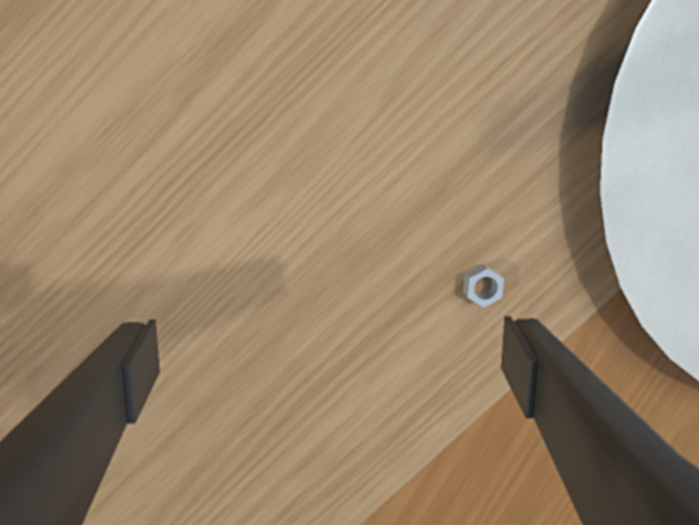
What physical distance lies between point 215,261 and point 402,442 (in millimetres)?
103

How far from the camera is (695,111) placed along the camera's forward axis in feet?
0.843

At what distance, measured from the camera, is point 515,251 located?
272mm

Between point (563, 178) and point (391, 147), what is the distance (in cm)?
6.5

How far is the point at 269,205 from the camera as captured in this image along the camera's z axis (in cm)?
25.6

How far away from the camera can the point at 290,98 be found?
247mm

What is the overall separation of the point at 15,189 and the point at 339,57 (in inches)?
4.60

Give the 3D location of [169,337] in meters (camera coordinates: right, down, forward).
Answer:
(-0.065, 0.027, 0.266)

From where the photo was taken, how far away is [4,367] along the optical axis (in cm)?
26.2

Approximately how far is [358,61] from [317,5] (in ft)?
0.073

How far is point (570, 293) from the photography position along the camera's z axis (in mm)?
279

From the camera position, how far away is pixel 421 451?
0.292 meters

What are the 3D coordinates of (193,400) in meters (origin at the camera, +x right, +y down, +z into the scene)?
(-0.058, 0.051, 0.274)

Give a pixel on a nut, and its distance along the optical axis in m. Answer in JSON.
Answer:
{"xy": [491, 293], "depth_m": 0.271}

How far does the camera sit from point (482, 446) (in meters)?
0.294
